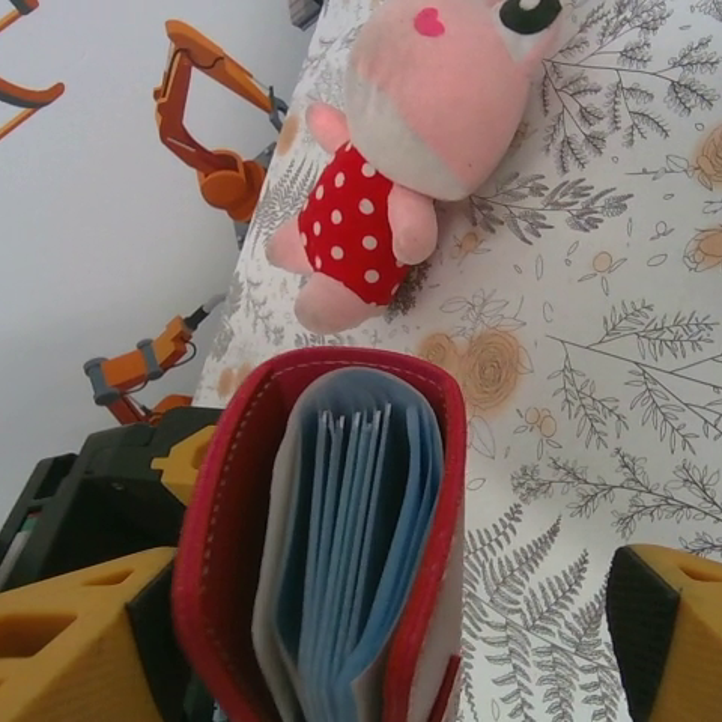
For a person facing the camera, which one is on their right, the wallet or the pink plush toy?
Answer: the wallet
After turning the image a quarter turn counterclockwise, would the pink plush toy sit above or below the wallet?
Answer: above
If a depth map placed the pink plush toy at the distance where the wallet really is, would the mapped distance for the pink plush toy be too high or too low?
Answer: too low
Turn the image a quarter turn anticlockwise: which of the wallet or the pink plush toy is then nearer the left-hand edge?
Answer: the pink plush toy
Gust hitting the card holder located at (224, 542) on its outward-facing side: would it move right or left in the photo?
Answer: right
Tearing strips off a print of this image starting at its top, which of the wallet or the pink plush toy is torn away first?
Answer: the pink plush toy
